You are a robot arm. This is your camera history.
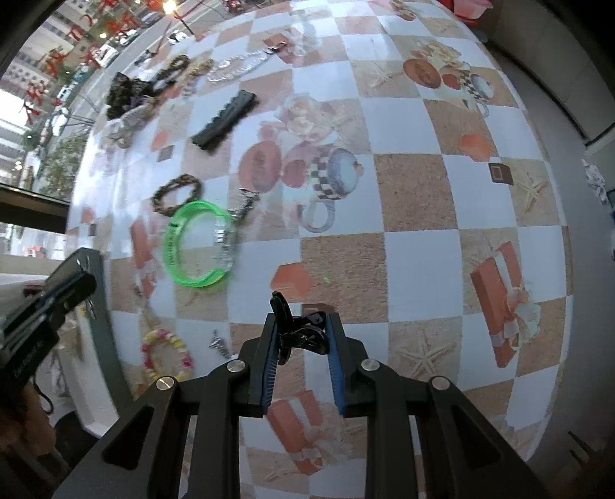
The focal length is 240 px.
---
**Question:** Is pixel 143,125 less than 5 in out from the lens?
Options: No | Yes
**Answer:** No

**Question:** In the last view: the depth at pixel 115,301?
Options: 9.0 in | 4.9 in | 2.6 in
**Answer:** 9.0 in

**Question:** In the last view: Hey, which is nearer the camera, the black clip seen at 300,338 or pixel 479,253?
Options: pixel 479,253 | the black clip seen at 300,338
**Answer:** the black clip seen at 300,338

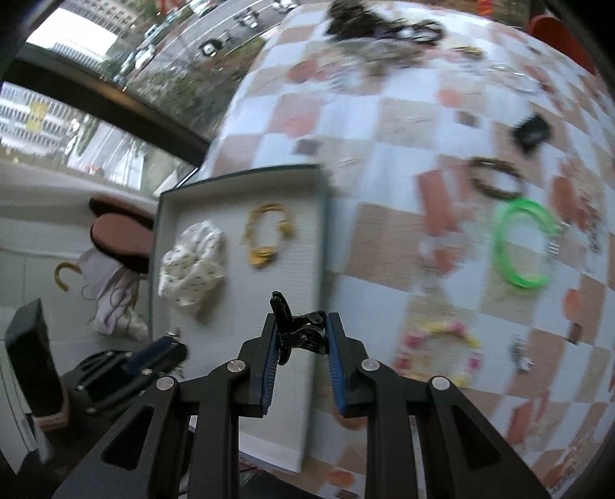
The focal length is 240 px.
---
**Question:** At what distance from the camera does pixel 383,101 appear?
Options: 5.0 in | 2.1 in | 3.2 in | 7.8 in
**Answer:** 7.8 in

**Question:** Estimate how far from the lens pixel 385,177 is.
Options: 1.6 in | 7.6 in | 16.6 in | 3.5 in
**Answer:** 7.6 in

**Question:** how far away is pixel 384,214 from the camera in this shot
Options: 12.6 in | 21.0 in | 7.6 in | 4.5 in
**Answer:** 7.6 in

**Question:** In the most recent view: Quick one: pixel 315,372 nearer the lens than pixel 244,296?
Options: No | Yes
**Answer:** Yes

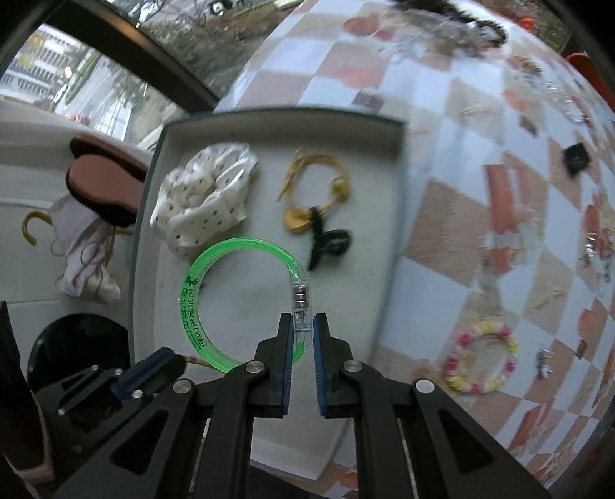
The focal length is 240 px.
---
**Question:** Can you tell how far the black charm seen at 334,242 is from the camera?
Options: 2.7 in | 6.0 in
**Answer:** 6.0 in

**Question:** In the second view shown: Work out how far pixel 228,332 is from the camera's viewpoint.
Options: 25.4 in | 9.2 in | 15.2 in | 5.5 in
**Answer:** 9.2 in

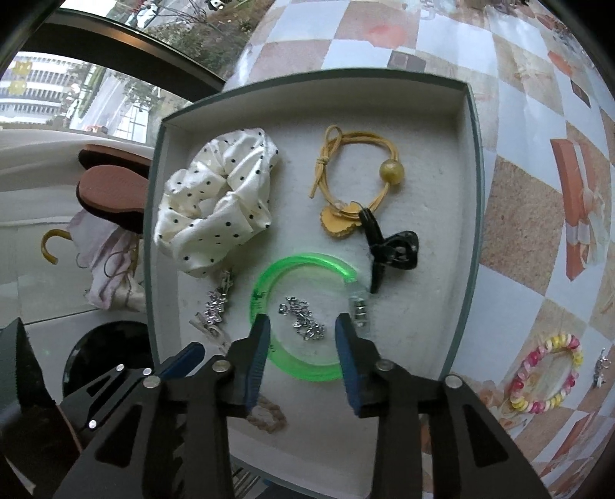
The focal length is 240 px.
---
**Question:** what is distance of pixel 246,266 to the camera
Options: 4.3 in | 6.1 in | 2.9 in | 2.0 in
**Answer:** 6.1 in

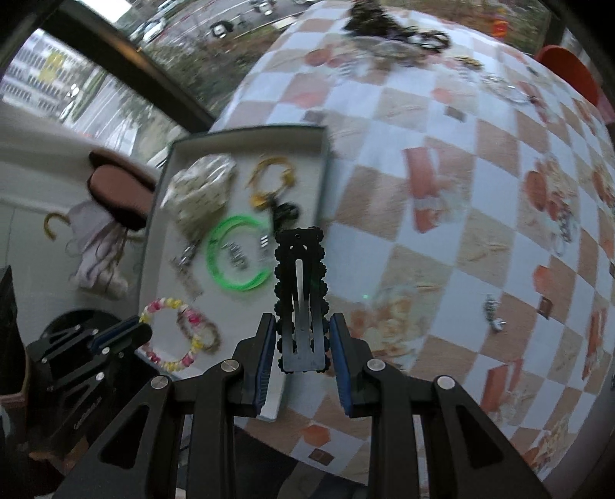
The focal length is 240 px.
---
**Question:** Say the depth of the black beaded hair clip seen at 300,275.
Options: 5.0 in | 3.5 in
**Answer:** 5.0 in

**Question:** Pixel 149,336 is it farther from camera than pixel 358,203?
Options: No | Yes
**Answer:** No

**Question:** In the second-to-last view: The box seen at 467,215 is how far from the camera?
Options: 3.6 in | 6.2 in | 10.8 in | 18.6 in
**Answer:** 3.6 in

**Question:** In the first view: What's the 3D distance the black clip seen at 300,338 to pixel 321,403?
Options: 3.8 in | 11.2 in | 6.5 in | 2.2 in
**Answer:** 3.8 in

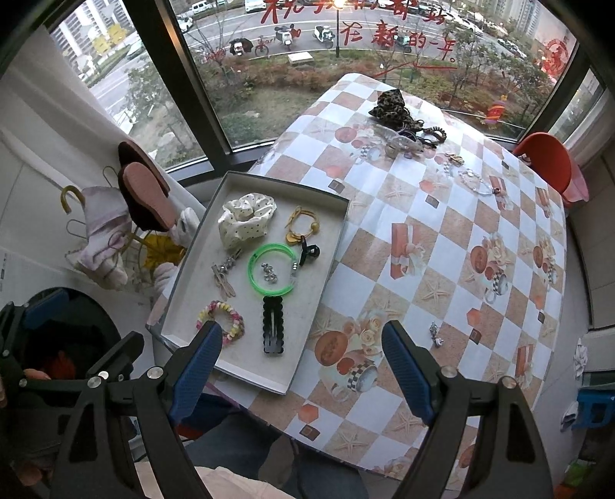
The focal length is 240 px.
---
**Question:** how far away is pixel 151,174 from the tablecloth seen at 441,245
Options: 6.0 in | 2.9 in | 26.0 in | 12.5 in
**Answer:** 26.0 in

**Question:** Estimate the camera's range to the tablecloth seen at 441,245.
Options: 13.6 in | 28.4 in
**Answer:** 13.6 in

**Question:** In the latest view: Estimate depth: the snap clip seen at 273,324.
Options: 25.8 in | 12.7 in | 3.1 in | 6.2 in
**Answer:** 12.7 in

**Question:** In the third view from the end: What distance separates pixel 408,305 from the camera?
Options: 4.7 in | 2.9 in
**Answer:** 4.7 in

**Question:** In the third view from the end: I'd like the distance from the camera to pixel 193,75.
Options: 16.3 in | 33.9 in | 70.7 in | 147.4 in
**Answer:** 16.3 in

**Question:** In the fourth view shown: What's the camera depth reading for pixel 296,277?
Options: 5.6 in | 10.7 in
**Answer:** 5.6 in

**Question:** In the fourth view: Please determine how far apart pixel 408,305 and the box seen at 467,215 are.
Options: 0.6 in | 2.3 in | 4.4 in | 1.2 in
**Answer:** 2.3 in

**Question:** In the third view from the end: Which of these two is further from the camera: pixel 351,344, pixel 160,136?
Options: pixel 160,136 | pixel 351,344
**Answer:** pixel 160,136

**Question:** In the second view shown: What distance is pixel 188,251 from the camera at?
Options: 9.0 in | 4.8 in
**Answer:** 9.0 in

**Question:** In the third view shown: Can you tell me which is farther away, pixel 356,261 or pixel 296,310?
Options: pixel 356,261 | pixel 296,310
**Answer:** pixel 356,261

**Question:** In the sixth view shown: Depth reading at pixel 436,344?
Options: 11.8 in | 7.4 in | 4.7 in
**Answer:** 11.8 in

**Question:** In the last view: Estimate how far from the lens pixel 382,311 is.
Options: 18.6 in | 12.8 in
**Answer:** 12.8 in

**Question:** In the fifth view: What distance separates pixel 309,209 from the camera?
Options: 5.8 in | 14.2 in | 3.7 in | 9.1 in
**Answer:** 9.1 in

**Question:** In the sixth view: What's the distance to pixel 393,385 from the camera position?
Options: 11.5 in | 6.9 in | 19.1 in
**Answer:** 11.5 in

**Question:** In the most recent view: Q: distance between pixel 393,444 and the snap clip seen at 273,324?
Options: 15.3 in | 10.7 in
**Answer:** 10.7 in

